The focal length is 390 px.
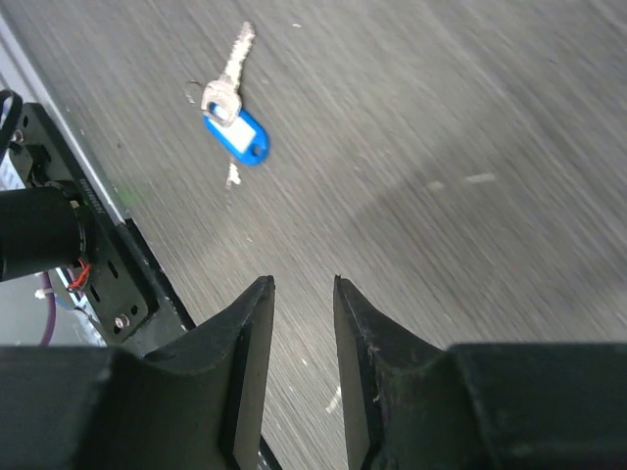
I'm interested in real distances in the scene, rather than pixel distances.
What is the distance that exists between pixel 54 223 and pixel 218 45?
0.172 meters

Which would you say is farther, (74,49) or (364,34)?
(74,49)

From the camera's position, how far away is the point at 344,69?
6.71 inches

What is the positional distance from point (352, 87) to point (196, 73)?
98 millimetres

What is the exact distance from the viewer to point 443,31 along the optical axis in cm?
14.6

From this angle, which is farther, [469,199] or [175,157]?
[175,157]

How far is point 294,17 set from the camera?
0.178m

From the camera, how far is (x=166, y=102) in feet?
0.769

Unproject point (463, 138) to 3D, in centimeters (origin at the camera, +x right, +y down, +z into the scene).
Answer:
(6.1, -4.0, 15.0)

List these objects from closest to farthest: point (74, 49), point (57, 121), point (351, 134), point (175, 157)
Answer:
point (351, 134), point (175, 157), point (74, 49), point (57, 121)

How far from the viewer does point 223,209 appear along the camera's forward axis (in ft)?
0.747

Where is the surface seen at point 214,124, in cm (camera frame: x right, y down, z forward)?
(-5.2, -6.4, 21.3)

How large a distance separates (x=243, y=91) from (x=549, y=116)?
14.1 cm

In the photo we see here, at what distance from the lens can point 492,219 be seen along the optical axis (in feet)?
0.497

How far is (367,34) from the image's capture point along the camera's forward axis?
0.162m

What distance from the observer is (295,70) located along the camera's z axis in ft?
0.601

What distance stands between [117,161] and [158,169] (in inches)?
1.80

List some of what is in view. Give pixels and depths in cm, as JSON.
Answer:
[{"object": "table", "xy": [442, 118], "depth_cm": 15.3}, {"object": "blue key", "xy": [233, 126], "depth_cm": 20.6}]
